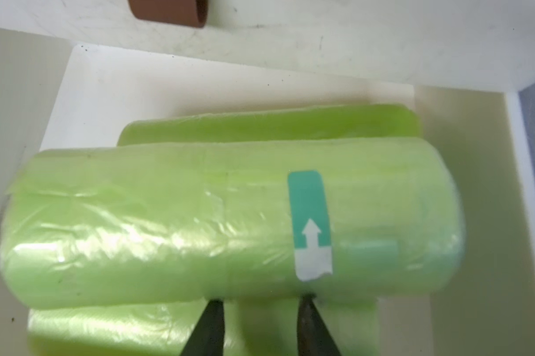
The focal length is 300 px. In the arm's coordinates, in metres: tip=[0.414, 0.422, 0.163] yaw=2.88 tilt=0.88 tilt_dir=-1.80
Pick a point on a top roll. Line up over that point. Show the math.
Top roll: at (210, 226)
Where the gripper would land: (260, 314)
Error right in the image ~ -0.014 m
Error up in the image ~ 0.022 m
Image right, in the arm's axes = (cos(yaw), sin(yaw)) = (cos(2.88), sin(2.88)) = (-0.966, 0.259)
Image up, in the arm's axes = (-sin(yaw), cos(yaw)) = (-0.259, -0.966)
Move = error right * image right + error up * image up = -0.014 * (-0.966, 0.259) + 0.022 * (-0.259, -0.966) = (0.008, -0.025) m
Target = tip + move = (0.414, 0.422) + (0.008, -0.025) = (0.422, 0.397) m
Length of the move = sqrt(0.008**2 + (-0.025)**2) = 0.026 m
Already lined up (within 0.02 m)? 0.026 >= 0.02, so no
